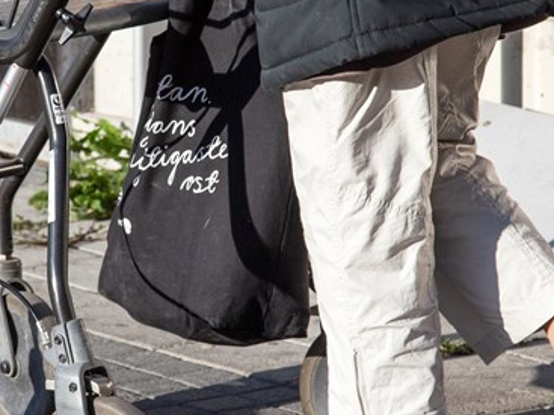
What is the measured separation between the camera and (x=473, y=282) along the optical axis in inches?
143

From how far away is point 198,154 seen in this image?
3638 millimetres

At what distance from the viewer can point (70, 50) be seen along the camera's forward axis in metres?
5.31

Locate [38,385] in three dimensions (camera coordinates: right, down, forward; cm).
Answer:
(-50, 37, 417)

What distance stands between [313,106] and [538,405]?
1300 millimetres

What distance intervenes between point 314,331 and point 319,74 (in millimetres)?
1770

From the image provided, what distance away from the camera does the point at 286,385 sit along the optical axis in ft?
14.9

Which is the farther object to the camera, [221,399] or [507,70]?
[507,70]

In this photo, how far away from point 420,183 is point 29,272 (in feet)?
7.33

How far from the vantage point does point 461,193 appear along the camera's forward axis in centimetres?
365

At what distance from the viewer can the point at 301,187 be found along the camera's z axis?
3460mm

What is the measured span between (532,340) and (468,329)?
1.24 meters

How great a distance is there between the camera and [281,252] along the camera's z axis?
12.0 ft

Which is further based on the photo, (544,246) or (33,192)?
(33,192)

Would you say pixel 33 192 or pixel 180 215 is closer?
pixel 180 215

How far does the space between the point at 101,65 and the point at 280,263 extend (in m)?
3.38

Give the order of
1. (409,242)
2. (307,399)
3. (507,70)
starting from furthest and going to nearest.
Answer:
1. (507,70)
2. (307,399)
3. (409,242)

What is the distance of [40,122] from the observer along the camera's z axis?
3.78m

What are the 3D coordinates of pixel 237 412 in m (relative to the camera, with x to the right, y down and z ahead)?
(-0.09, 0.45, 4.35)

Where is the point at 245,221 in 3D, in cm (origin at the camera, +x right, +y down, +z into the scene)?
(-6, 2, 363)

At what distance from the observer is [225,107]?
11.9 ft

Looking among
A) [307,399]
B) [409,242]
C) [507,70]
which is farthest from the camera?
[507,70]

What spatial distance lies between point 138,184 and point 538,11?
0.82 meters
